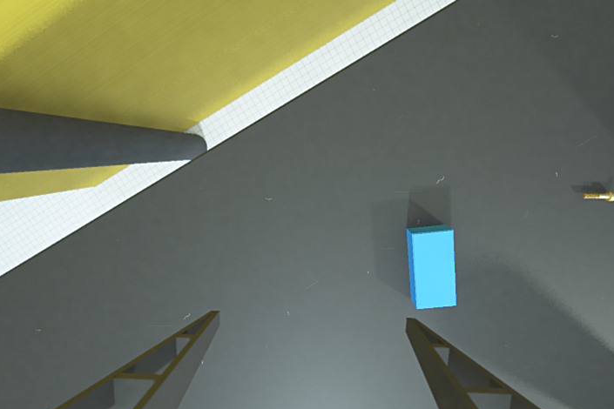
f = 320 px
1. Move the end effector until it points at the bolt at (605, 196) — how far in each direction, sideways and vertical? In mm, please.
Move the gripper 229 millimetres to the right and 33 millimetres up.
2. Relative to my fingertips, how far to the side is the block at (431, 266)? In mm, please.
92 millimetres to the right to line up with the block at (431, 266).
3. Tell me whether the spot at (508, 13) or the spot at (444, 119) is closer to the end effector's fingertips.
The spot at (444, 119) sits closer.
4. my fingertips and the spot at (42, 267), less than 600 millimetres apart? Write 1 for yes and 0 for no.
1
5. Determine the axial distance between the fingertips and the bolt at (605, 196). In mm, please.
Still 142 millimetres.
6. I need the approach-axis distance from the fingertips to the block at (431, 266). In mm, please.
Around 132 millimetres forward.
